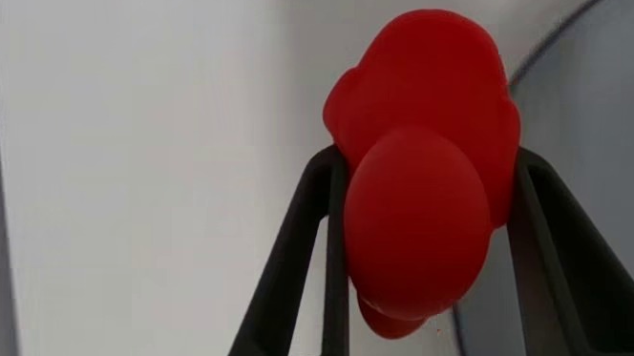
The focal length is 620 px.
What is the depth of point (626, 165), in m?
0.218
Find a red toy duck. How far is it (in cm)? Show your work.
Position in the image: (420, 111)
Edge pixels: (404, 14), (452, 303)
Size in pixels = sqrt((452 - 404)**2 + (303 - 14)**2) = 293 px
Physical size ~ 5.3 cm
Depth = focal length * physical size / size in pixels = 620 * 5.3 / 293 = 11.2 cm
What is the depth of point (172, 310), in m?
0.285
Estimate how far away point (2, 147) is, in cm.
32.0
